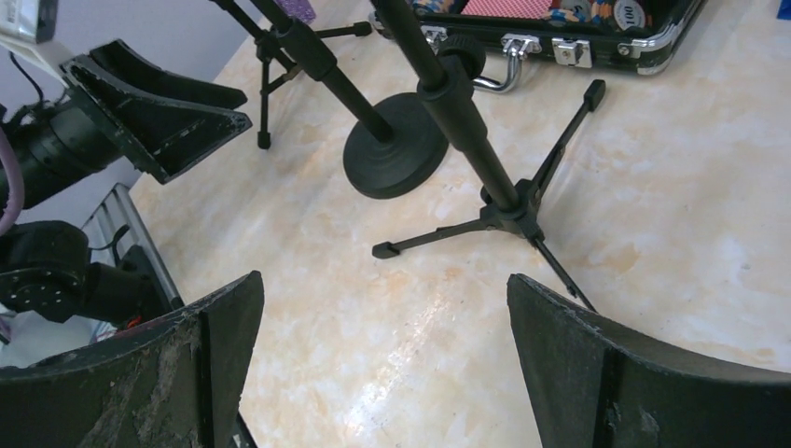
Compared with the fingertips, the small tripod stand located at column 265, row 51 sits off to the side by 15.2 cm left.
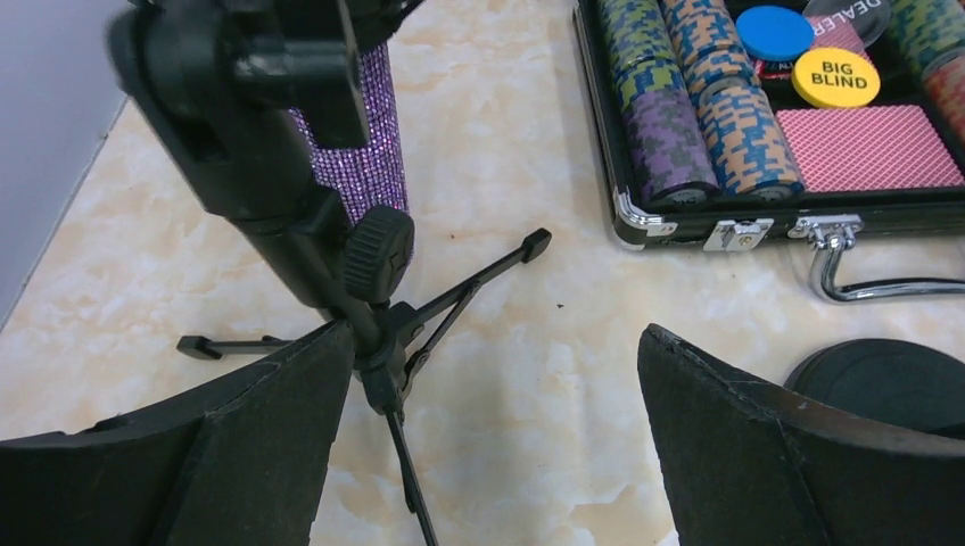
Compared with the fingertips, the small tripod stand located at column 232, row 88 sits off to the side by 3.9 cm left.
